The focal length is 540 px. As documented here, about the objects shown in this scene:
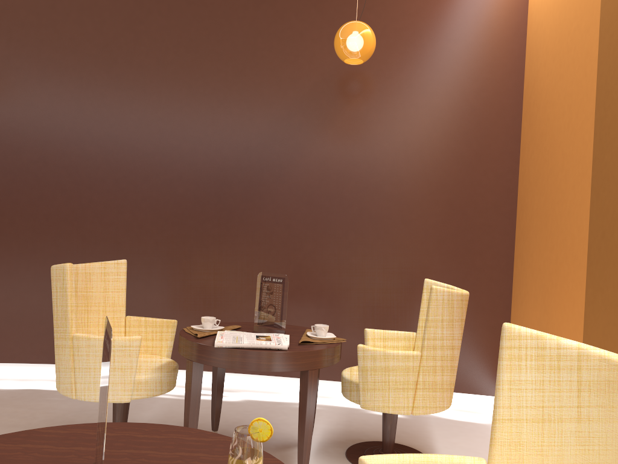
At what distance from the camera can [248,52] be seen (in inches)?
174

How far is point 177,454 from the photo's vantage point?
1.24 metres

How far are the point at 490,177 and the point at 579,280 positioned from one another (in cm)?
160

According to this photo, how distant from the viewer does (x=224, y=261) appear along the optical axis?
4.37 metres

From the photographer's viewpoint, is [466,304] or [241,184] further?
[241,184]

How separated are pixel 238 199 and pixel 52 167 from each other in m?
1.50

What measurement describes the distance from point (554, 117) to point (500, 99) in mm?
936

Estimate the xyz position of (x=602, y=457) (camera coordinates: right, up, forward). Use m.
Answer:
(0.63, -0.48, 1.14)

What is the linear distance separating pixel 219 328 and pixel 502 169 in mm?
2604

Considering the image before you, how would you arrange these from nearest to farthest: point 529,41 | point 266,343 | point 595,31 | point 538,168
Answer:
1. point 266,343
2. point 595,31
3. point 538,168
4. point 529,41

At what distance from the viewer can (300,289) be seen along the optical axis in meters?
4.34

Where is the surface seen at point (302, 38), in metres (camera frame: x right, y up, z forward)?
(-0.06, 1.59, 4.40)

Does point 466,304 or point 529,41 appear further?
point 529,41

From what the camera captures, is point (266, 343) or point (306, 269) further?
point (306, 269)

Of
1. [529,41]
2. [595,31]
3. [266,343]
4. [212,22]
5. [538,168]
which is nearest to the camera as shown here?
[266,343]

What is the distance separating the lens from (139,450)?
1.25 m

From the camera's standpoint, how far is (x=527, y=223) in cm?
383

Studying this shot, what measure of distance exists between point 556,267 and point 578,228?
39 centimetres

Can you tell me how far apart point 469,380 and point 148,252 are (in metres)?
2.76

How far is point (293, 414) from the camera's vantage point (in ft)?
12.2

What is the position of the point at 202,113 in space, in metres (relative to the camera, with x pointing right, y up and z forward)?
(-0.87, 0.97, 4.40)

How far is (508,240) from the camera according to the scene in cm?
418

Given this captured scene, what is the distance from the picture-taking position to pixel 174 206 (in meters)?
4.37
